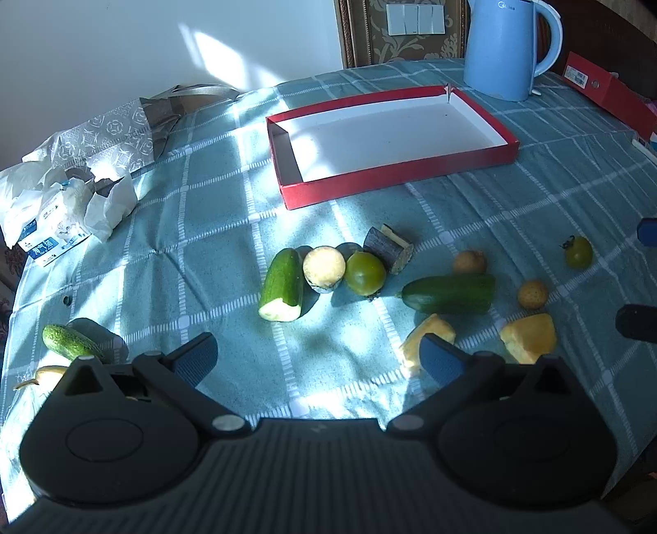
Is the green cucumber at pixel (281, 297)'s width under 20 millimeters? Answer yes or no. No
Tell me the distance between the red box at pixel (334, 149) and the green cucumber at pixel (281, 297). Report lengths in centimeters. 24.1 centimeters
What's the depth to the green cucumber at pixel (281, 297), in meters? 0.236 meters
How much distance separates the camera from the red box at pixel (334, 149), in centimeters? 39.2 centimeters
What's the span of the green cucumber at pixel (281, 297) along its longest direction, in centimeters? 6.5 centimeters
